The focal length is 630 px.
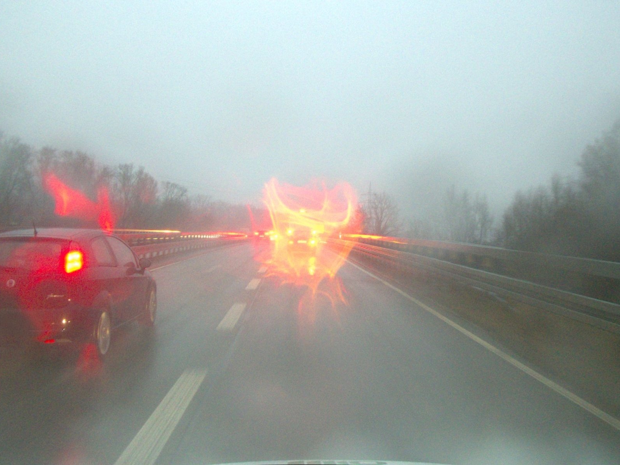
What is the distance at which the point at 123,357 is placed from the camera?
23.9ft

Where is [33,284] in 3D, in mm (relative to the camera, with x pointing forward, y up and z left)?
(5642, -447, 2498)

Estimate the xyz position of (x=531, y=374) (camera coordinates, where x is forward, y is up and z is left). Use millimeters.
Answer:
(7119, -1537, -2514)

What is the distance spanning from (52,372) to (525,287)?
6924 millimetres

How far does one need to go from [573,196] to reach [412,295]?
4186 mm

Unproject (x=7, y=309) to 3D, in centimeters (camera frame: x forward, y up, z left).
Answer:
(545, -64, 265)

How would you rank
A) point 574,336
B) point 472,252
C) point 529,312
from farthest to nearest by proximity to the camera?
point 472,252 > point 529,312 > point 574,336

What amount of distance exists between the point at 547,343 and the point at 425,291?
20.8ft

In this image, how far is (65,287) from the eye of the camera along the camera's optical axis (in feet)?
18.8

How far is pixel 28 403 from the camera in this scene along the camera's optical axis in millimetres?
5250

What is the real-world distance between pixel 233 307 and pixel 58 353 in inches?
233

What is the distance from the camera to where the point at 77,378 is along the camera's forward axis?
6004 millimetres

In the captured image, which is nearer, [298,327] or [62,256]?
[62,256]

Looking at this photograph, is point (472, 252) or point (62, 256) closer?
point (62, 256)

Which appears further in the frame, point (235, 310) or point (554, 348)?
point (235, 310)

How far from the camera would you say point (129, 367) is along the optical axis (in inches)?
265

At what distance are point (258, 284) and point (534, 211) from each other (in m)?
7.33

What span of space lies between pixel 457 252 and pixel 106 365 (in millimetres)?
10283

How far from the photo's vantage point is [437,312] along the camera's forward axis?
11.8 meters

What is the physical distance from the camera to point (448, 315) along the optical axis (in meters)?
11.4

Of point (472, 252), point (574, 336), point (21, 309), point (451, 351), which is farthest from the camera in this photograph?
point (472, 252)

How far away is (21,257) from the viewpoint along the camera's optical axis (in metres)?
5.70

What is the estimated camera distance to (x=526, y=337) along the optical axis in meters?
8.90
